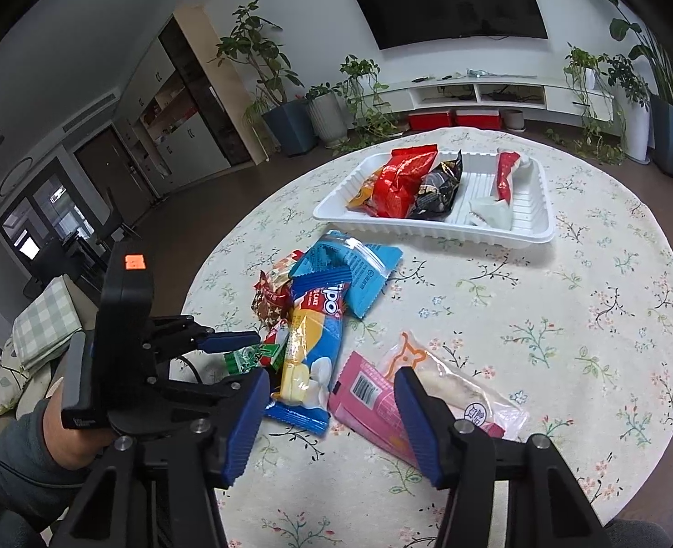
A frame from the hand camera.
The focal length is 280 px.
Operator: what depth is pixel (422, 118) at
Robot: ~189.3 cm.
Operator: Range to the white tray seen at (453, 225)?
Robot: ~23.2 cm.
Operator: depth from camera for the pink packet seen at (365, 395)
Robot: ~15.2 cm.
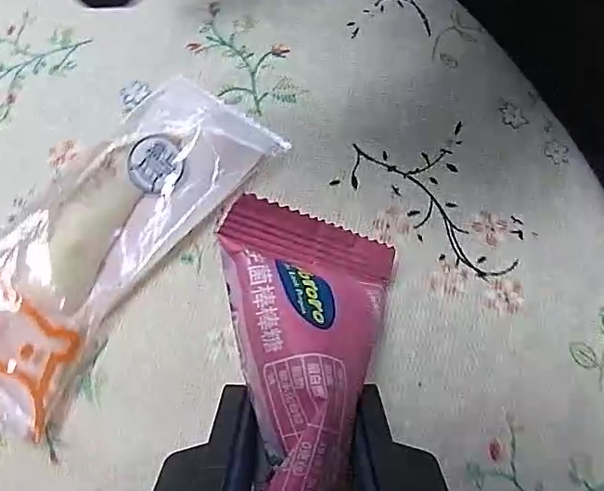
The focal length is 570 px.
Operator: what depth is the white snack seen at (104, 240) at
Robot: ~14.3 cm.
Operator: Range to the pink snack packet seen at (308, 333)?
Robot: ~11.0 cm.
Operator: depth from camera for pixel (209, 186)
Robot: ~14.9 cm.
